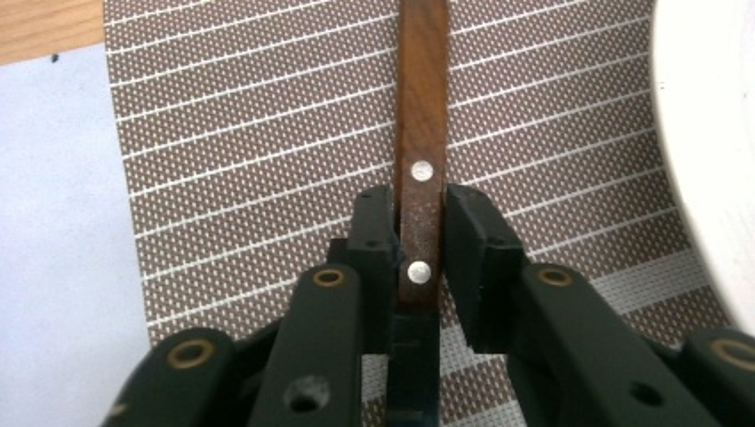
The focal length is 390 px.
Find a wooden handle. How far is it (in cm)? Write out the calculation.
Pixel: (422, 18)
Opposite edges: (395, 154), (443, 156)
Apparent span = sqrt((443 - 395)^2 + (156 - 154)^2) = 48 px
Real span ≈ 1.2 cm
Depth = focal length * real span / apparent span = 390 * 1.2 / 48 = 9.8 cm
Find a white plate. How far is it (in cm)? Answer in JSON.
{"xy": [704, 29], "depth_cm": 9.2}
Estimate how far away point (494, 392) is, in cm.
10.2
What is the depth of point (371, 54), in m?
0.129
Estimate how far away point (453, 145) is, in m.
0.120
